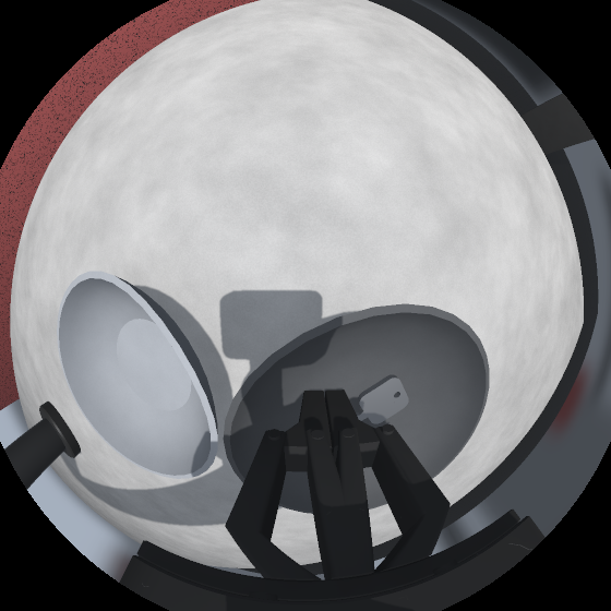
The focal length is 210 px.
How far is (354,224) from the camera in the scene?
0.092 meters

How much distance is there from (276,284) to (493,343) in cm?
15.7

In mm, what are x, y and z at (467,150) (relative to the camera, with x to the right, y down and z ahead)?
(115, -110, 85)

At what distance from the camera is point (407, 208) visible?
0.091m

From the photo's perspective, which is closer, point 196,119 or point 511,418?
point 196,119

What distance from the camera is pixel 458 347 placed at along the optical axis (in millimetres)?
80

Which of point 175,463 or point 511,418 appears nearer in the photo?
point 175,463

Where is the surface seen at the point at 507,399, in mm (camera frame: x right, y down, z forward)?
(200, 93, 120)

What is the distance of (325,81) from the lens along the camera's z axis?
76mm

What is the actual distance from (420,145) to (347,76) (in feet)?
0.229

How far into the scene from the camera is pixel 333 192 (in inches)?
3.50

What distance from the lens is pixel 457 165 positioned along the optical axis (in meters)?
0.087

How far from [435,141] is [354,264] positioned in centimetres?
10.5

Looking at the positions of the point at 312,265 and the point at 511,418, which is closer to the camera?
the point at 312,265

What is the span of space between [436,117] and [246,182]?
140mm

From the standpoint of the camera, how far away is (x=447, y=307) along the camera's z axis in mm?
100

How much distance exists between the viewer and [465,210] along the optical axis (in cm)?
9.2

